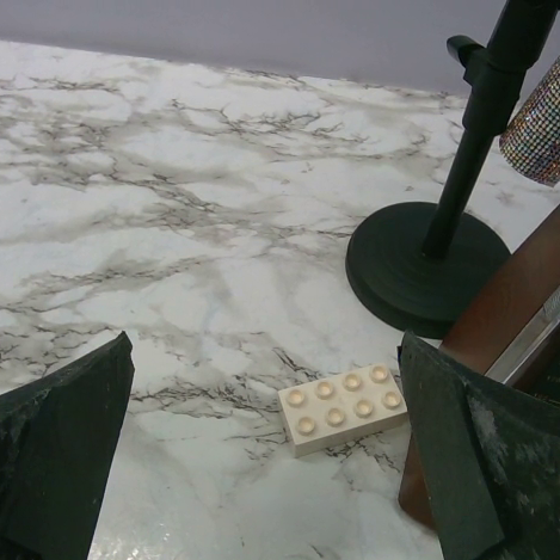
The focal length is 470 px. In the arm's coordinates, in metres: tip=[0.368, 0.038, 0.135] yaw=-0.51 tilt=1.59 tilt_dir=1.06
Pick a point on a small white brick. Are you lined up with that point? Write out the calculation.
Small white brick: pixel (332, 411)
Going straight down, the gripper lands at: (267, 482)
Offset right in the picture ≈ 0.034 m
Offset up in the picture ≈ 0.028 m
Picture right, in the arm's axes = (cos(yaw), sin(yaw)) = (cos(-0.51), sin(-0.51)) = (0.873, -0.488)
Picture up, in the arm's axes = (-sin(yaw), cos(yaw)) = (0.488, 0.873)
Move = offset right × picture right + offset up × picture up = 0.034 × (0.873, -0.488) + 0.028 × (0.488, 0.873) = (0.043, 0.008) m
Target = tip + move = (0.368, 0.038) + (0.043, 0.008) = (0.411, 0.046) m
Length of the move = √(0.043² + 0.008²) = 0.044 m
Lined up (within 0.02 m)? 0.044 ≥ 0.02, so no
